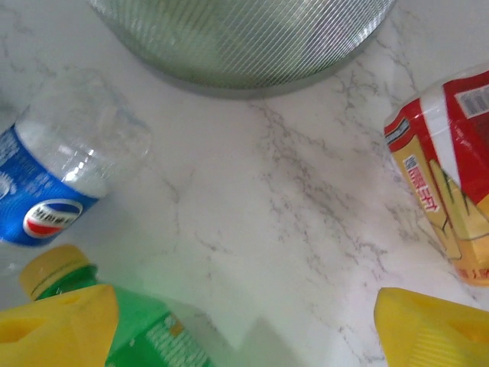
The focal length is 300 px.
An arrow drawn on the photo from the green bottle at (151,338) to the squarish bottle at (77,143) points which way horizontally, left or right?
left

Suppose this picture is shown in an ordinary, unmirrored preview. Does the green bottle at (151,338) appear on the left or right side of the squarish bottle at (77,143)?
right

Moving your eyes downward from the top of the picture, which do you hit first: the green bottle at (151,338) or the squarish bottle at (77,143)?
the squarish bottle

